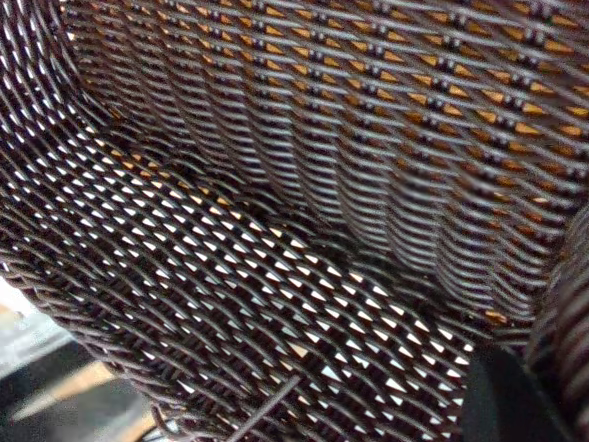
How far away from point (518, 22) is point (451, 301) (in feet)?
0.386

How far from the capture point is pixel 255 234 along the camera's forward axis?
295 mm

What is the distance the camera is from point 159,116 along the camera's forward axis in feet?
1.103

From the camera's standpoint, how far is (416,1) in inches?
9.05

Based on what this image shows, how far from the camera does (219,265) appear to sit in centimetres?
27.9

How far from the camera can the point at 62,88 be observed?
1.151 feet

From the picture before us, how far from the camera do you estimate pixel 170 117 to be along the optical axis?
33.1cm

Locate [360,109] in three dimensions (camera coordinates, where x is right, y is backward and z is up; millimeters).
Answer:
(28, -261, 48)

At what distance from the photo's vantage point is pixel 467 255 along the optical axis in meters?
0.254

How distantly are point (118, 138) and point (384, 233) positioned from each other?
0.543 feet

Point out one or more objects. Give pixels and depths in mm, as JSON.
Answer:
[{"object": "orange-brown basket", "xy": [522, 109], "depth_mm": 221}]

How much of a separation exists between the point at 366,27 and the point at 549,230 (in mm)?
107

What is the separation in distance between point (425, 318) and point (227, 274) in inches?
3.50

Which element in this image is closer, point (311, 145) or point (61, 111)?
point (311, 145)

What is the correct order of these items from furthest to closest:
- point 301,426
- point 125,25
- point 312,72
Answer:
1. point 125,25
2. point 312,72
3. point 301,426

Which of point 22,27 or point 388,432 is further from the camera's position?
point 22,27

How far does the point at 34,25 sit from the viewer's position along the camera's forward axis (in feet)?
1.083

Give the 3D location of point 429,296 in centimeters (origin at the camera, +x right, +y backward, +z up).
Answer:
(5.9, -26.6, -3.3)
